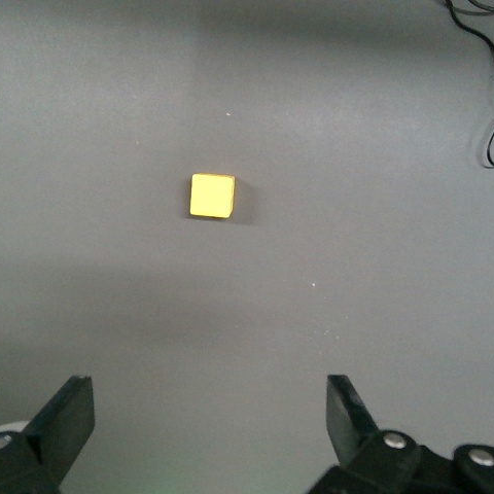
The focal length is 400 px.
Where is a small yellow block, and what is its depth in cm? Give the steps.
Location: (212, 190)
Edge pixels: (211, 216), (214, 174)
Size in the image = sqrt((214 - 211)**2 + (216 - 174)**2) = 42 px
Physical size ~ 5.2 cm
Distance from the camera = focal length * physical size / size in the image = 400 * 5.2 / 42 = 49.5 cm
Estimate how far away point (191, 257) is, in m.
0.56
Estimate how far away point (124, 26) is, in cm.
50.9
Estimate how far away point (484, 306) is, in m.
0.54
